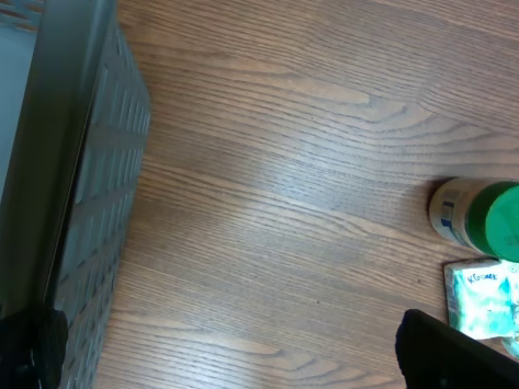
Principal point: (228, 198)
1. In the camera's frame, with x right, y down, z forward, what is the (x, y, z) position of the bottle in inches?
(8.7, 0.6, 11.2)
